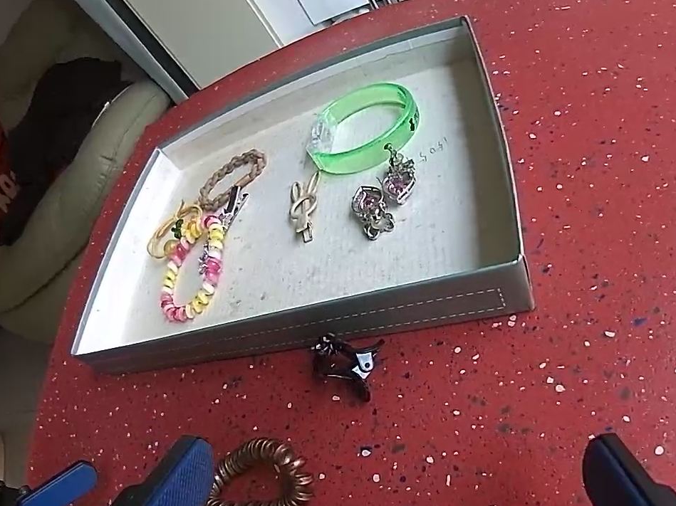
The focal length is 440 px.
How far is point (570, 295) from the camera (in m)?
0.170
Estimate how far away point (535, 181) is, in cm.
20.2
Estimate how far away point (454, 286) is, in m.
0.156
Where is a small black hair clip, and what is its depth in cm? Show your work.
Position in the image: (335, 360)
Edges: (313, 357), (372, 370)
Size in the image = √((372 − 313)² + (370 − 357)²) = 60 px
True size ≈ 2.6 cm
Depth = focal length × true size / size in the image = 440 × 2.6 / 60 = 19.1 cm
